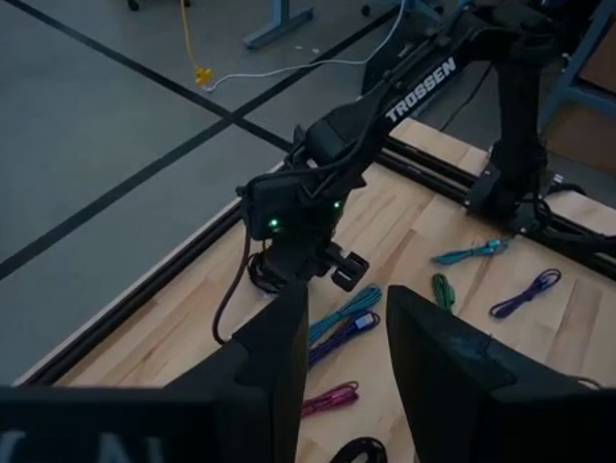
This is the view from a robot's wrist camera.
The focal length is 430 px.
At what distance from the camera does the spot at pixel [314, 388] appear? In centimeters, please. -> Depth: 57.5 cm.
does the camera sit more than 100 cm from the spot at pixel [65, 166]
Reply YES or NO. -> YES
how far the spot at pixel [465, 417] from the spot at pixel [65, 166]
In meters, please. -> Straight line: 2.331 m.
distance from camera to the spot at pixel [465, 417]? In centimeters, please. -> Roughly 6.5 cm from the viewpoint.
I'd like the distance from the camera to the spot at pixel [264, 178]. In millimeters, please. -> The depth is 486 mm.
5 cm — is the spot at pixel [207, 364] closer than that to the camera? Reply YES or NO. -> NO
